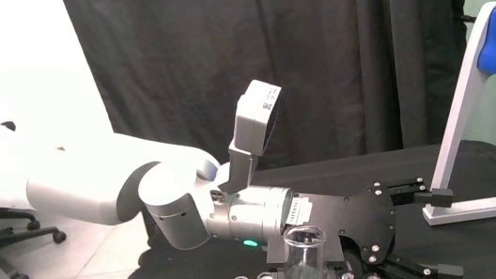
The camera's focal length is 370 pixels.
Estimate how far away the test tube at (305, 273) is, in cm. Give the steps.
Real span ~ 1.6 cm
Opposite edges: (285, 274), (326, 273)
Apparent span = sqrt((326 - 285)**2 + (274 - 273)**2) = 41 px
Distance = focal length * real span / apparent span = 370 * 1.6 / 41 = 14.4 cm
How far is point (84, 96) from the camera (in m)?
2.189
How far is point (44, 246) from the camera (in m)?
1.903
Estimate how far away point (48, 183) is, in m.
0.389
